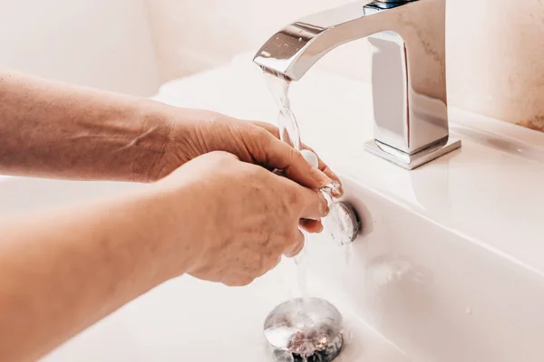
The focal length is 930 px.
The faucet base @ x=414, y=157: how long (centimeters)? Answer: approx. 7.0 cm
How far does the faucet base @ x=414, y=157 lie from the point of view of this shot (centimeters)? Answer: approx. 69.7 cm
